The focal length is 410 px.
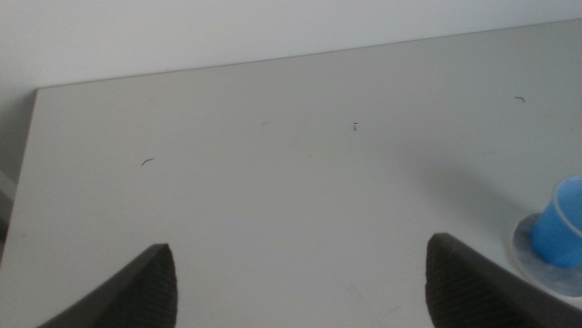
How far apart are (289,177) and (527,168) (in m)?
0.273

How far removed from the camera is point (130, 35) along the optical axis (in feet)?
1.684

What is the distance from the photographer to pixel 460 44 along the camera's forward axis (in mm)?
607

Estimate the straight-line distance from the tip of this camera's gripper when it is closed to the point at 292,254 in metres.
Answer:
0.293

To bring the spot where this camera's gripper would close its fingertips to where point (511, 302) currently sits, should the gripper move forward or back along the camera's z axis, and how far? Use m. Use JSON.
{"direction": "back", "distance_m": 0.039}

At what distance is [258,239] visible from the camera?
0.416 m

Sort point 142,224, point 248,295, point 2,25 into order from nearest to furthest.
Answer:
point 248,295 < point 142,224 < point 2,25

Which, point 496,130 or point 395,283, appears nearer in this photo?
point 395,283

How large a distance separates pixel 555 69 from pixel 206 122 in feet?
1.587

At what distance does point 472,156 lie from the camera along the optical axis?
0.483 m

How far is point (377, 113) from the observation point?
522 mm

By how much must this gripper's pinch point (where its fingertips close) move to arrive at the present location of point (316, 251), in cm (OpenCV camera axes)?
(1.7, 5.6, 28.8)

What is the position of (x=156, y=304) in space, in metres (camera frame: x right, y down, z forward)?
(-0.034, 0.034, 0.101)

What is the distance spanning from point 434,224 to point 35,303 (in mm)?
391

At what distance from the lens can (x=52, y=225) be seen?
429 millimetres

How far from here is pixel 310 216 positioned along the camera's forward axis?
0.432 meters

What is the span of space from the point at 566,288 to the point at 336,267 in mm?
211

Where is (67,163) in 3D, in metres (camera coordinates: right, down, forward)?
(-0.262, -0.003, 0.477)

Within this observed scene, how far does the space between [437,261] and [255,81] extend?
1.565ft

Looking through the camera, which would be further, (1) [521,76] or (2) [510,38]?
(2) [510,38]

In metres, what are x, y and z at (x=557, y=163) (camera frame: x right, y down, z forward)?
(0.304, -0.003, 0.478)

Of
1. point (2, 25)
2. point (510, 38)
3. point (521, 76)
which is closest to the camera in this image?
point (2, 25)

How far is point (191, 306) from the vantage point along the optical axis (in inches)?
14.83

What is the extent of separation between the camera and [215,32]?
20.89 inches

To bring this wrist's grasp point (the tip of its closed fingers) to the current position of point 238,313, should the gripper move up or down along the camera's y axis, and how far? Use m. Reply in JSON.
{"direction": "down", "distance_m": 0.105}

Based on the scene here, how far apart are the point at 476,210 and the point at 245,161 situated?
0.840 feet

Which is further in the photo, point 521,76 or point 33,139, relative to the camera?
point 521,76
